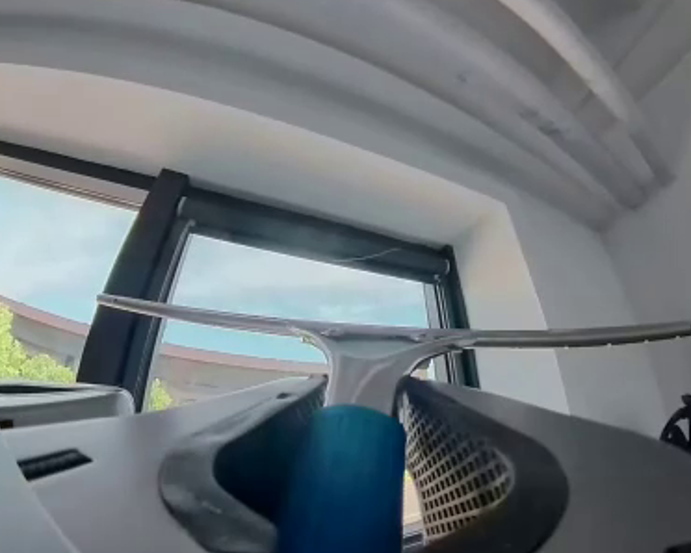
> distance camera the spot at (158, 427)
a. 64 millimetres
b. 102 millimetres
a
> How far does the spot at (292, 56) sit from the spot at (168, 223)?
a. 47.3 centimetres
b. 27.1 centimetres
a
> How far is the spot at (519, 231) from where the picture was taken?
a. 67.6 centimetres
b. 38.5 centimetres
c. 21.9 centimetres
a
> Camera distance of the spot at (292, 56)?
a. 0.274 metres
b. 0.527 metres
b
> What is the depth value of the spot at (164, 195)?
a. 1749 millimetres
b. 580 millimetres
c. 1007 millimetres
b
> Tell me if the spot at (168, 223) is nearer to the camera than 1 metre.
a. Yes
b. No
a
